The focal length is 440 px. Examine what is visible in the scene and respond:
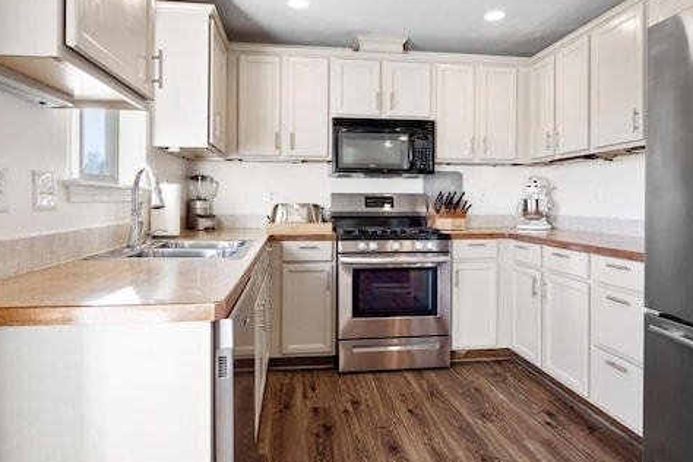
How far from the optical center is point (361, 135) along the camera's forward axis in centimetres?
313

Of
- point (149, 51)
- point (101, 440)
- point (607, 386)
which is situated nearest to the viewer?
point (101, 440)

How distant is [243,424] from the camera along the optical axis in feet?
4.21

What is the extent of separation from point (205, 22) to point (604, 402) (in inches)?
113

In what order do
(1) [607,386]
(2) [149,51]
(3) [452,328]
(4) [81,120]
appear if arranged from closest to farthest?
(2) [149,51]
(4) [81,120]
(1) [607,386]
(3) [452,328]

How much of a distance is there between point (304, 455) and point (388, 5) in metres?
2.45

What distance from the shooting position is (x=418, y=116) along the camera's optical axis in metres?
3.23

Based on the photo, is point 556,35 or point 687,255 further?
point 556,35

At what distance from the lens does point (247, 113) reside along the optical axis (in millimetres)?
3094

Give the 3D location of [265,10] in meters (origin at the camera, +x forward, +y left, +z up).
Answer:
(2.67, 0.51, 1.39)

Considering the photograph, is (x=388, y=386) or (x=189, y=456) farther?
(x=388, y=386)

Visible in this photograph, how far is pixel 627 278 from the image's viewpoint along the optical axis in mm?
2004

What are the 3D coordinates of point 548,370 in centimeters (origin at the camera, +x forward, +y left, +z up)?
(267, -122, -83)

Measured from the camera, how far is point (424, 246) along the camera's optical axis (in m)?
2.98

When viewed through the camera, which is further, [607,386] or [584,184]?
[584,184]

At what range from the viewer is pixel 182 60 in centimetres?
238

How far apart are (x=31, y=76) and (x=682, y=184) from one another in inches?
81.1

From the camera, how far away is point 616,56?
2.38 m

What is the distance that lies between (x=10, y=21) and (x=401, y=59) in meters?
2.70

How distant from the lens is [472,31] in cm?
297

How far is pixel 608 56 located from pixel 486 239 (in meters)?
1.35

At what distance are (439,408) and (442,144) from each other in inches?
72.9

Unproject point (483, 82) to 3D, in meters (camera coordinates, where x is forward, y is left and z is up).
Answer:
(3.30, -1.06, 1.16)
